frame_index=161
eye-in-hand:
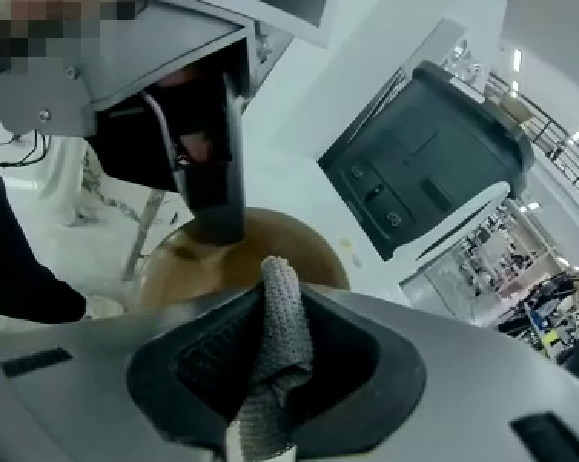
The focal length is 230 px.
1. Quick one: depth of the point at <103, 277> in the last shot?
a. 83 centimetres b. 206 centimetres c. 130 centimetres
a.
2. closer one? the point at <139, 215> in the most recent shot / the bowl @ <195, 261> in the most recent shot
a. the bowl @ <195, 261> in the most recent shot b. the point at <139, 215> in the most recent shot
a.
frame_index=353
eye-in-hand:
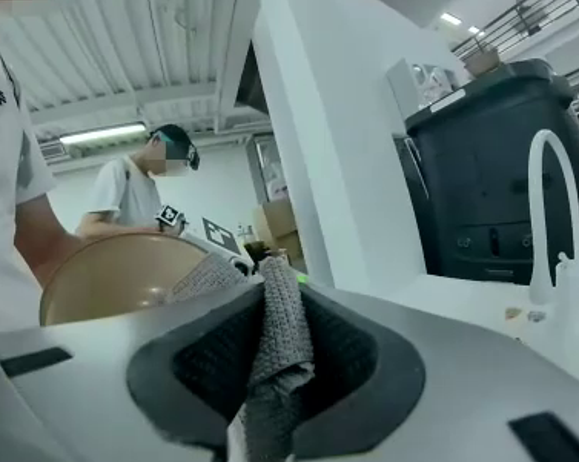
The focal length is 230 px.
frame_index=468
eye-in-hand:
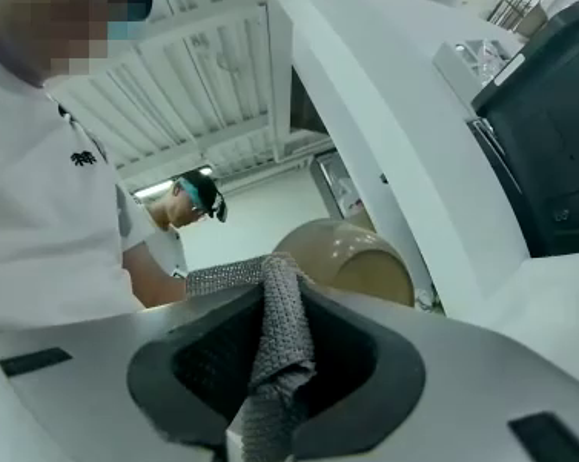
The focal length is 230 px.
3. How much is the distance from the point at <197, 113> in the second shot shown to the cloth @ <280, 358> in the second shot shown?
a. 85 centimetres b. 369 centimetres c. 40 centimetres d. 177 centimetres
b.
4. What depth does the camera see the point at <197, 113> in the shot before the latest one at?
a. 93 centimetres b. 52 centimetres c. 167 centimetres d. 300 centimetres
d.
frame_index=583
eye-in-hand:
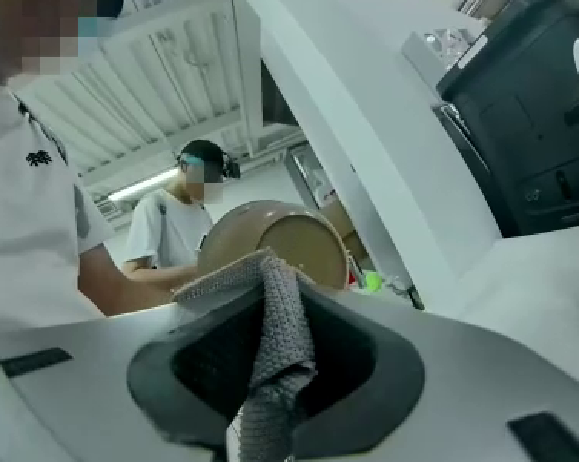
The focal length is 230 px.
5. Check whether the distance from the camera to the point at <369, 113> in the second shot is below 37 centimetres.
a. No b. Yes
a.
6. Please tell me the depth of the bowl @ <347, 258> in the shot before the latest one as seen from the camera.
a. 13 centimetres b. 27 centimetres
a.
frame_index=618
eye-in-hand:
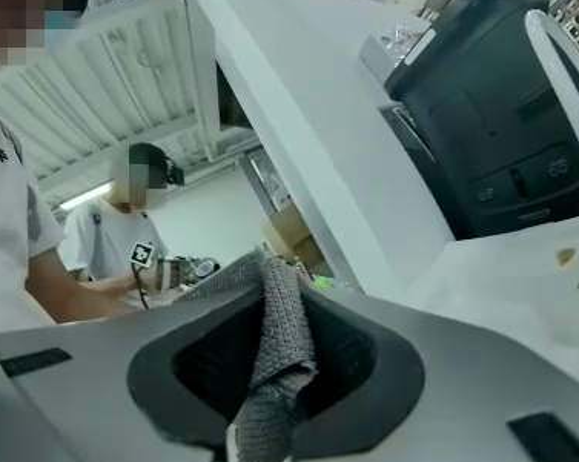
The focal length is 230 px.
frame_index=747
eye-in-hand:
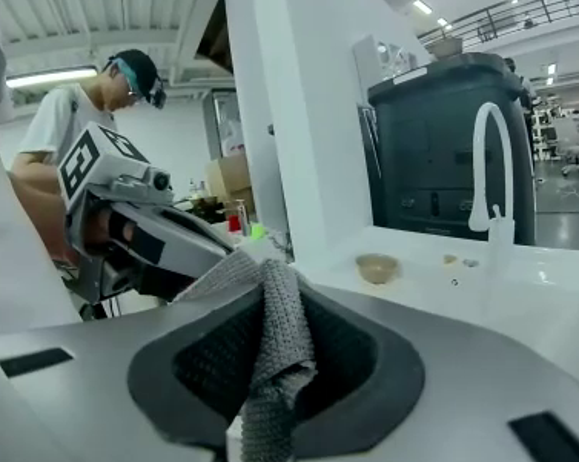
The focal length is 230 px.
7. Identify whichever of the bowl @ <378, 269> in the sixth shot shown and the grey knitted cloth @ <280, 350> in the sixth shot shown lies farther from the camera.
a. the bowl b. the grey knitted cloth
a.
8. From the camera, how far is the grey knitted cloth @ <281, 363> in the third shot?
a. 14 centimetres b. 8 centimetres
b.
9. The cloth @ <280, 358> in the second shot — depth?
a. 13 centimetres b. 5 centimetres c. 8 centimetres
c.
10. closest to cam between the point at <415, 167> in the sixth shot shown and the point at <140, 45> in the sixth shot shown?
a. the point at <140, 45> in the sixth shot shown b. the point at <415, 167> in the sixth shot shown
b.
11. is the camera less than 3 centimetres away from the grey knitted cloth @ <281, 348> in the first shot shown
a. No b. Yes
a.
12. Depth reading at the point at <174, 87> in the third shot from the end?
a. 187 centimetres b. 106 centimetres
a.
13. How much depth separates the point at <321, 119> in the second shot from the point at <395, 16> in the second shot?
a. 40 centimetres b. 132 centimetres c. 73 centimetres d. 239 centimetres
b.
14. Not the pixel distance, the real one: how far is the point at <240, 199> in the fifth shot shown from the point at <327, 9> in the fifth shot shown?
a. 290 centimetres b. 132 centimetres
a.
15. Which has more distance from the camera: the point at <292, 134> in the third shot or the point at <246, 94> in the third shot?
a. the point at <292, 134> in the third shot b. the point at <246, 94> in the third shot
a.
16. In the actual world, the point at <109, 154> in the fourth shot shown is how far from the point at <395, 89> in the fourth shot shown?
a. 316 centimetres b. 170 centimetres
a.
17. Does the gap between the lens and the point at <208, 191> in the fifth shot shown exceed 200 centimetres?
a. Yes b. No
a.
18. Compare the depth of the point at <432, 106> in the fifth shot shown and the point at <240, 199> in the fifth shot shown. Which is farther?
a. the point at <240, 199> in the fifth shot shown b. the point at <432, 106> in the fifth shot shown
a.
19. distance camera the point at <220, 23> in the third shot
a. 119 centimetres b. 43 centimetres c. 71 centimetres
a.
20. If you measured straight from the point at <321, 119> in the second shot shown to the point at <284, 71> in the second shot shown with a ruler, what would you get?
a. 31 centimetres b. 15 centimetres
a.
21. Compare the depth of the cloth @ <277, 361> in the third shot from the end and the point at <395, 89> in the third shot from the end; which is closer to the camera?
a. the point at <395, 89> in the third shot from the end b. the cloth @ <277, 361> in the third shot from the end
b.
